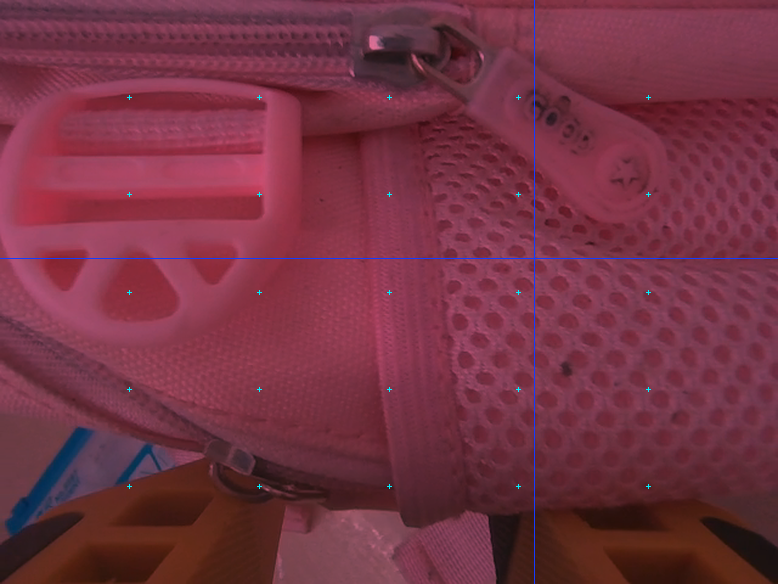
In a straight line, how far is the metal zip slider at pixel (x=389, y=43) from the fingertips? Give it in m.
0.073 metres
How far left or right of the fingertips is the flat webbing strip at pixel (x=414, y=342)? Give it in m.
Right by 0.003 metres
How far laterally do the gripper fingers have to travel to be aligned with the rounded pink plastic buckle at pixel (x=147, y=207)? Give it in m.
Left by 0.033 metres
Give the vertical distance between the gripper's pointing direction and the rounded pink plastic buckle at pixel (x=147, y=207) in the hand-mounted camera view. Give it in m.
Up by 0.053 metres
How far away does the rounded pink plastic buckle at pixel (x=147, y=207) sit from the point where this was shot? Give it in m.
0.064 metres
